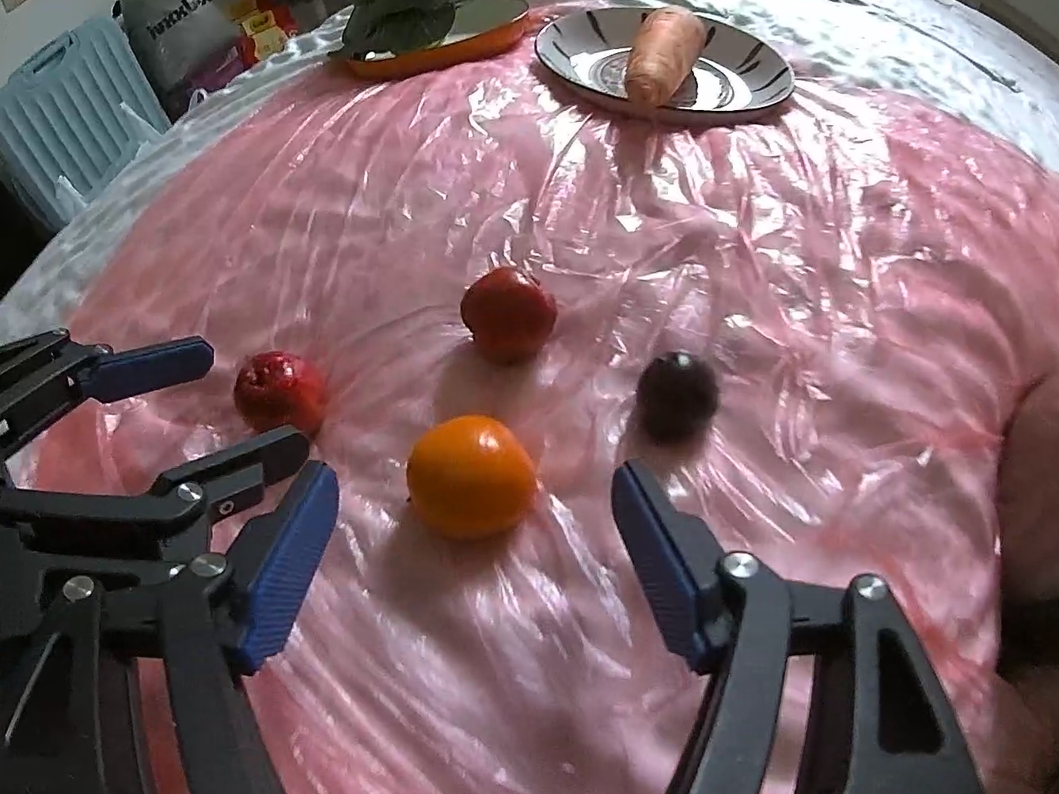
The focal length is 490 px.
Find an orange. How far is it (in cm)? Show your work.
Pixel: (471, 475)
Edge pixels: (434, 426), (506, 533)
Size in pixels = √((506 - 434)² + (533 - 426)²) = 129 px
Real size ≈ 3.8 cm
Distance = focal length · real size / size in pixels = 490 · 3.8 / 129 = 14.4 cm
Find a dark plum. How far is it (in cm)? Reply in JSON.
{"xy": [677, 397], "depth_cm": 13.9}
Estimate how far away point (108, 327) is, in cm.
22.5
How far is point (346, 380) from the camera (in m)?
0.185
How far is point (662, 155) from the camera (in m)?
0.221
